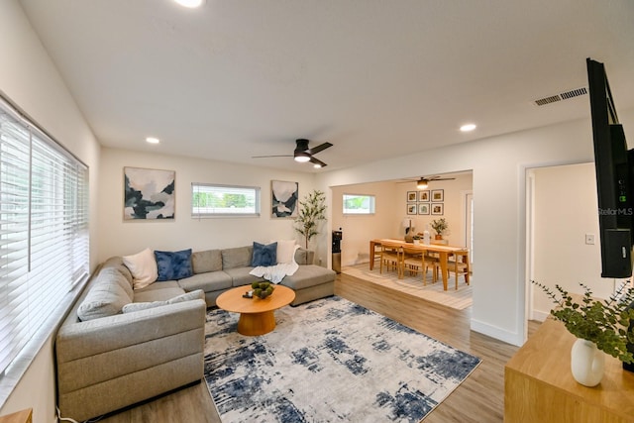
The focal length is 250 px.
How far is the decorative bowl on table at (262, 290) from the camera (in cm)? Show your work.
Edges: (251, 288), (274, 288)
Real size ≈ 29.0 cm
Size in pixels = 274 − 251 = 23 px
Distance from the camera = focal length × real size / size in pixels = 250 × 29.0 / 23 = 315.2 cm
